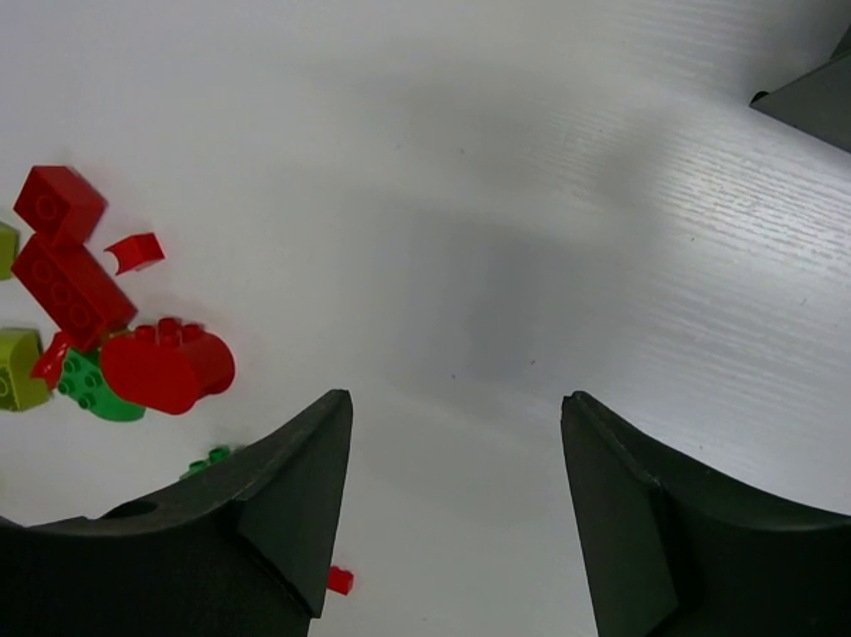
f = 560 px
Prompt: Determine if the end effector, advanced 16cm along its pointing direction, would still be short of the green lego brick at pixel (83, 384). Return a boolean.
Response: False

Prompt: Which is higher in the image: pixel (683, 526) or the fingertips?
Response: The fingertips

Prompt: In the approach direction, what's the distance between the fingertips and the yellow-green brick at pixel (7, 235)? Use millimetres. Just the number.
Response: 175

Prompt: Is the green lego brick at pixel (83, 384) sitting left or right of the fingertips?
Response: left

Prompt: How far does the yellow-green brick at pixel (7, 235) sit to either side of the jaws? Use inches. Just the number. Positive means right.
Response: -10.5

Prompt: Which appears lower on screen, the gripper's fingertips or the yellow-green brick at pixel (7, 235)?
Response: The gripper's fingertips

